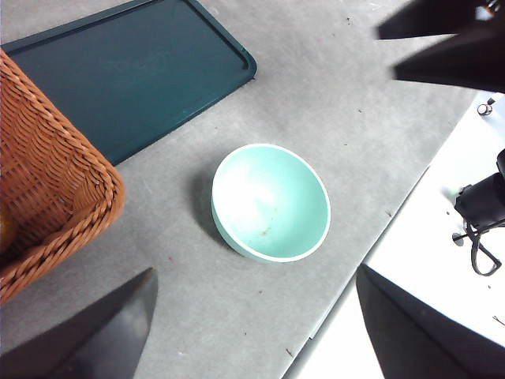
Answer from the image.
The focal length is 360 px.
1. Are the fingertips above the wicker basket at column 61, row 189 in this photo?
No.
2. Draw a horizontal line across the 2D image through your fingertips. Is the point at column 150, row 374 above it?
No.
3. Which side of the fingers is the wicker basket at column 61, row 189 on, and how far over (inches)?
It comes to 7 inches to the left.
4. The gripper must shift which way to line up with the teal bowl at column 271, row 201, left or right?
Right, I think.
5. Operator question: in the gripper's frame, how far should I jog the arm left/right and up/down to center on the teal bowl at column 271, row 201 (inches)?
You'd move 1 inch to the right and 3 inches down.
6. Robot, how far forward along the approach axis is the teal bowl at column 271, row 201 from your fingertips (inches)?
Estimated 11 inches.
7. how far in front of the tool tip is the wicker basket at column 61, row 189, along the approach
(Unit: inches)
Roughly 7 inches ahead of the tips.
